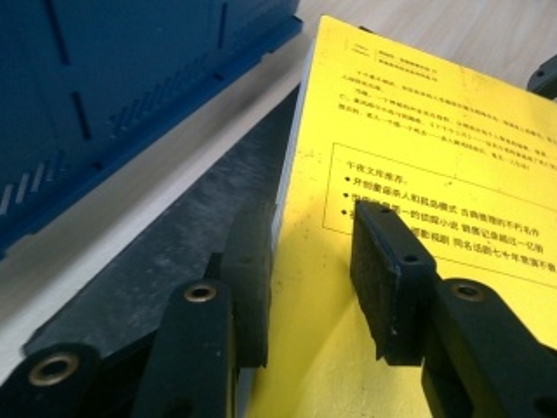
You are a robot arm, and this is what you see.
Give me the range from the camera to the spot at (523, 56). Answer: Roughly 12.5 in from the viewpoint.
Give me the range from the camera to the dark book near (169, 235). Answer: Roughly 4.7 in from the viewpoint.
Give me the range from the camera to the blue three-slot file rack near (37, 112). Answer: Roughly 4.6 in from the viewpoint.
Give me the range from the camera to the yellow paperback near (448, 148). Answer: Roughly 5.5 in from the viewpoint.
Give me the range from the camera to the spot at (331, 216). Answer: Roughly 4.0 in from the viewpoint.
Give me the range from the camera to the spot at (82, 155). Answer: Roughly 5.9 in from the viewpoint.
